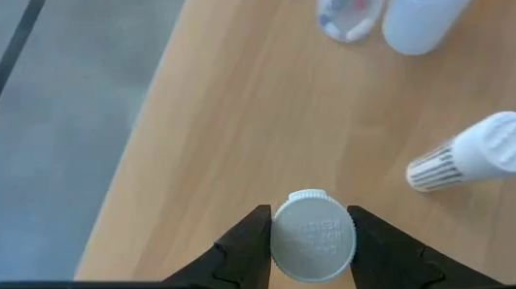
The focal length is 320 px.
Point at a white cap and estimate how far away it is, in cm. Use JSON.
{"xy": [496, 150], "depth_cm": 8.7}
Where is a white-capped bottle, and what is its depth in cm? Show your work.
Location: (347, 7)
Edge pixels: (317, 16), (379, 16)
Apparent size = 379 - 317 = 62 px
Actual size ≈ 3.3 cm
Distance from the camera = focal length × actual size / apparent size = 320 × 3.3 / 62 = 17.0 cm
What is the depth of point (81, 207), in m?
1.23
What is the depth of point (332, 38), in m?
0.17
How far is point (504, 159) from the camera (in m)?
0.09
